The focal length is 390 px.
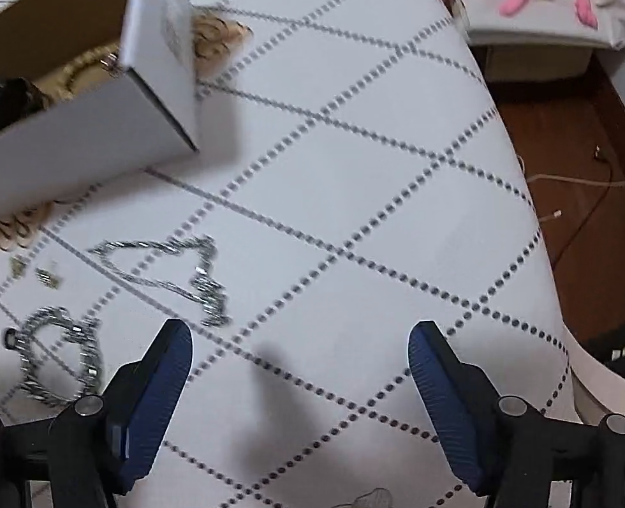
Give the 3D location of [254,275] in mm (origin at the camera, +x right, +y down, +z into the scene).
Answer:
(-25, 9, 169)

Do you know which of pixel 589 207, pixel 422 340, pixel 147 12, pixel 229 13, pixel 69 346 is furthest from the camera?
pixel 589 207

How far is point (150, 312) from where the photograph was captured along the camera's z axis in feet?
0.561

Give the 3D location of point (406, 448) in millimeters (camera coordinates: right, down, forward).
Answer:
(39, 80, 145)

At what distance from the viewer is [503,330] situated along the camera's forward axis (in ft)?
0.491

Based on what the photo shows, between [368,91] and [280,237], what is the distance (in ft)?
0.276

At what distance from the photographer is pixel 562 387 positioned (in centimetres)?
14.1

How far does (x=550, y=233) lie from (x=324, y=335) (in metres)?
0.573

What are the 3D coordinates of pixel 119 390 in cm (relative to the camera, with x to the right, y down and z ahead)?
(-4.4, 3.2, 7.9)

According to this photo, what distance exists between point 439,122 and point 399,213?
0.050 meters

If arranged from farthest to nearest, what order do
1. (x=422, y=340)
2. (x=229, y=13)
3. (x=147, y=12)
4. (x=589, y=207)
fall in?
(x=589, y=207)
(x=229, y=13)
(x=147, y=12)
(x=422, y=340)

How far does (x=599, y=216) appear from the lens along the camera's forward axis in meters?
0.561

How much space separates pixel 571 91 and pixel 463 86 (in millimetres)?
663

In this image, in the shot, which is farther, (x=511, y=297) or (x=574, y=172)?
(x=574, y=172)

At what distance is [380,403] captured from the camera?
0.151 metres

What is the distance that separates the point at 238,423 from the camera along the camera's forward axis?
0.510 feet

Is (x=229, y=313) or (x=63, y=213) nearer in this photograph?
(x=229, y=313)

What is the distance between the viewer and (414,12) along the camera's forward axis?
0.189 meters

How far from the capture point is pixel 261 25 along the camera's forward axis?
0.200 m

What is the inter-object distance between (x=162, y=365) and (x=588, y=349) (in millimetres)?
655

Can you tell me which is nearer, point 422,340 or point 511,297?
point 422,340

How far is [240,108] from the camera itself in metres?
0.188

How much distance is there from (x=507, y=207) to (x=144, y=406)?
159 millimetres
